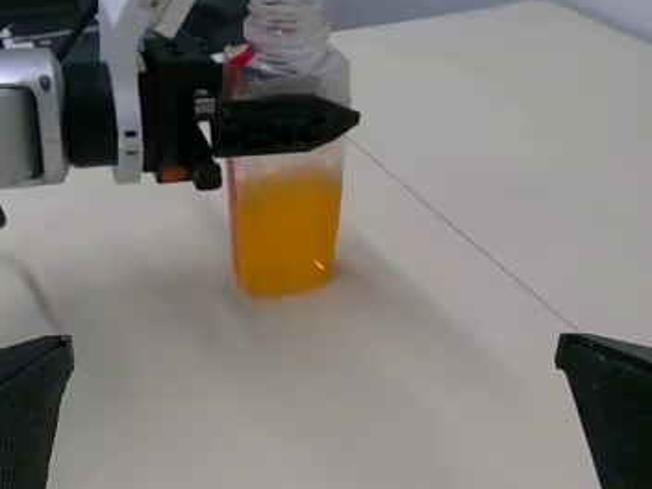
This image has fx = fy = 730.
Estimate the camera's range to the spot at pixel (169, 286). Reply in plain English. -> In this image, the depth of the spot at pixel (169, 286) is roughly 40.7 centimeters.
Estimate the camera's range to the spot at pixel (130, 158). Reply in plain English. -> In this image, the depth of the spot at pixel (130, 158) is roughly 32.6 centimeters.
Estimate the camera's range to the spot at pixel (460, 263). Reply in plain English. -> In this image, the depth of the spot at pixel (460, 263) is roughly 44.4 centimeters.
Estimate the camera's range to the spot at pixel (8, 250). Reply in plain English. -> In this image, the depth of the spot at pixel (8, 250) is roughly 42.8 centimeters.
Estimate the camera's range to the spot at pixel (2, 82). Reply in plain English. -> In this image, the depth of the spot at pixel (2, 82) is roughly 30.0 centimeters.
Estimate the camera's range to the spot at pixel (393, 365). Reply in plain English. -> In this image, the depth of the spot at pixel (393, 365) is roughly 36.7 centimeters.
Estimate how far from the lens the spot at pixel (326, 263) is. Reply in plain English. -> The camera sees the spot at pixel (326, 263) at a depth of 40.8 centimeters.
